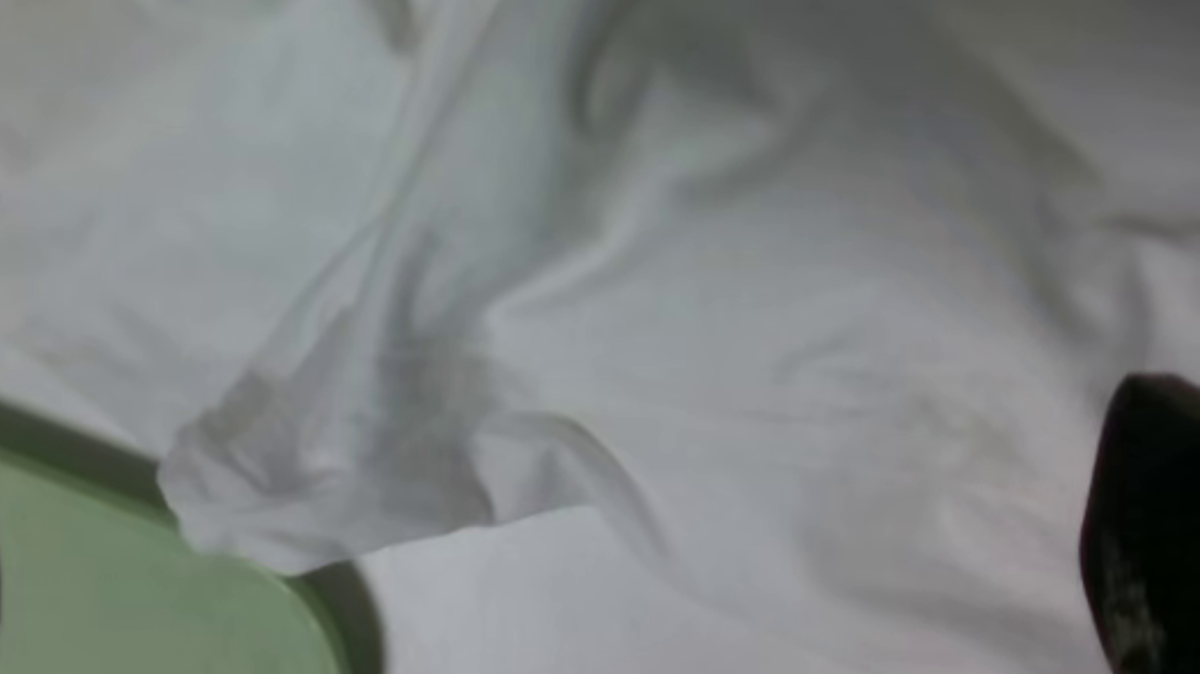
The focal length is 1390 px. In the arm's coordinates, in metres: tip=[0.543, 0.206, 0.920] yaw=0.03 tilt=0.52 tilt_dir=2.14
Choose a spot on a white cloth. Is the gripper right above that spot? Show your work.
White cloth: pixel (778, 244)
Spot straight below the gripper: (718, 338)
Gap right in the picture: about 0.012 m
Gap up in the picture: about 0.019 m
Picture right, in the arm's axes = (cos(yaw), sin(yaw)) = (cos(0.03), sin(0.03)) = (1.000, 0.030)
Picture up, in the arm's axes = (-sin(yaw), cos(yaw)) = (-0.030, 1.000)
Move = gap right * picture right + gap up * picture up = 0.012 * (1.000, 0.030) + 0.019 * (-0.030, 1.000) = (0.011, 0.019) m
Goal = tip + move = (0.543, 0.206) + (0.011, 0.019) = (0.554, 0.225) m
Distance to move = sqrt(0.011^2 + 0.019^2) = 0.022 m
Lined up (within 0.02 m)? 0.022 >= 0.02, so no
